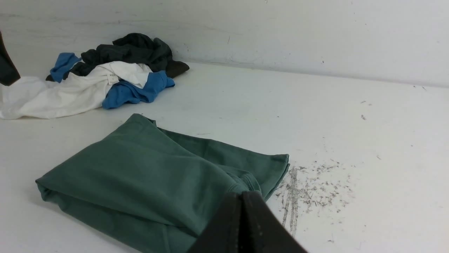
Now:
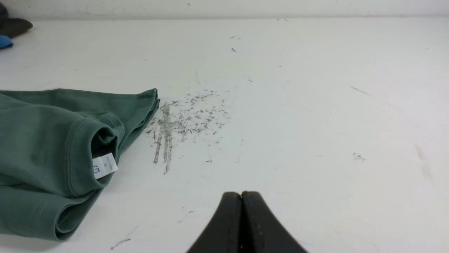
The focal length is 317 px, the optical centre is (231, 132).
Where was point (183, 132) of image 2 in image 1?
[309, 203]
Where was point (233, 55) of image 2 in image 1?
[363, 124]
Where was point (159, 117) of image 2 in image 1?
[287, 181]
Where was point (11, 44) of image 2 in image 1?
[173, 85]
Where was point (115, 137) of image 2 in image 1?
hidden
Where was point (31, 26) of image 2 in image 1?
[188, 68]
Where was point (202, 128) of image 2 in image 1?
[326, 203]
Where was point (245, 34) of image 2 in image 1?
[377, 101]
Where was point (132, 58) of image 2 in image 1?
[266, 113]
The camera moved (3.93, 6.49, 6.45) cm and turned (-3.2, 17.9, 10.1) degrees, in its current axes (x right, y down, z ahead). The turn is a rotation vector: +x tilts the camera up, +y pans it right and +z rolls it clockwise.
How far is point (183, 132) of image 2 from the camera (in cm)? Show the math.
Same point in image 1: (309, 203)
Lens distortion: small
With the camera's turn undone = (309, 203) rotated by (3.2, -17.9, -10.1) degrees = (218, 177)
Shift in y = 177 - 132 = 45 px
Pixels from centre = 177 - 132 = 45 px
Depth = (focal length × move down - pixels from centre × move ahead) / shift = (317 × 6.49 - 45 × 6.45) / 45 = (2057.33 - 290.25) / 45 = 1767.08 / 45 = 39.3 cm
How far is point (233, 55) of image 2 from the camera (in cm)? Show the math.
Same point in image 1: (363, 124)
Lens distortion: small
With the camera's turn undone = (363, 124) rotated by (3.2, -17.9, -10.1) degrees = (253, 94)
Shift in y = 94 - 55 = 39 px
Pixels from centre = 94 - 132 = -38 px
Depth = (focal length × move down - pixels from centre × move ahead) / shift = (317 × 6.49 - (-38) × 6.45) / 39 = (2057.33 - (-245.1)) / 39 = 2302.43 / 39 = 59.0 cm
